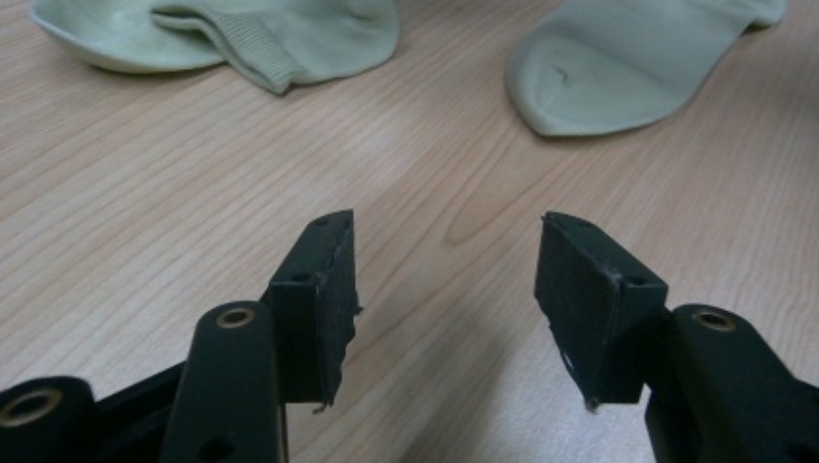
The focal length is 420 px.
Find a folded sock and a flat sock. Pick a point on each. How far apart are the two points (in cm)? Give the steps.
Folded sock: at (281, 31), depth ~ 17.7 cm
Flat sock: at (626, 64), depth ~ 18.6 cm
Difference across the image ~ 15.2 cm
Depth difference = 18.6 - 17.7 = 0.9 cm
Total distance = sqrt(difference across the image**2 + depth difference**2) = sqrt(15.2**2 + 0.9**2) = 15.2 cm
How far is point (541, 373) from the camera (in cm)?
11.2
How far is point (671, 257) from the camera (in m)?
0.136
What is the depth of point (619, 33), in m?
0.204
